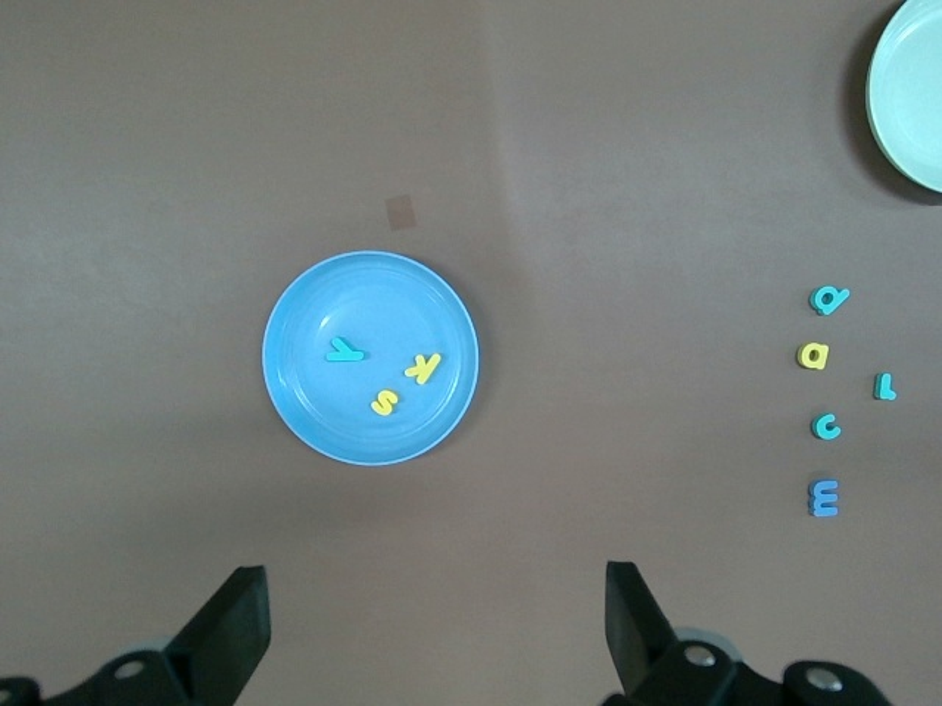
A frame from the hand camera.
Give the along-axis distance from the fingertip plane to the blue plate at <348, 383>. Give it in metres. 0.380m
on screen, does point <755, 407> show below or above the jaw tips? above
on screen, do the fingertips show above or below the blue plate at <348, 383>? below
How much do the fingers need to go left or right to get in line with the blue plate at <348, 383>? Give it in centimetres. left by 11.2cm
